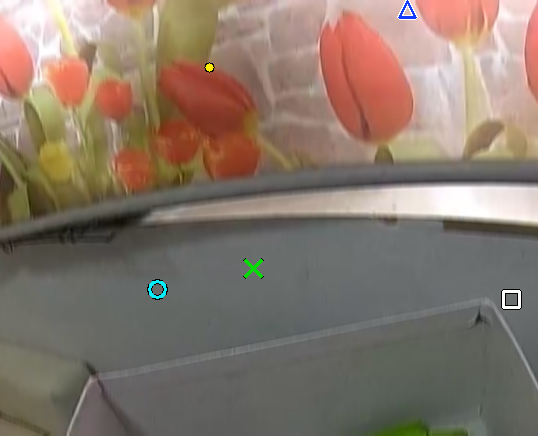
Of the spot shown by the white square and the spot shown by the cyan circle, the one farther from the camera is the spot shown by the cyan circle.
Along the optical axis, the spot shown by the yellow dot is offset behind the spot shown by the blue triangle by 3 inches.
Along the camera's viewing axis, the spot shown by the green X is 20 inches out.
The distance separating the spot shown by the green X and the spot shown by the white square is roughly 10 inches.
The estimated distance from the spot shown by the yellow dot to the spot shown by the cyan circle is 12 inches.
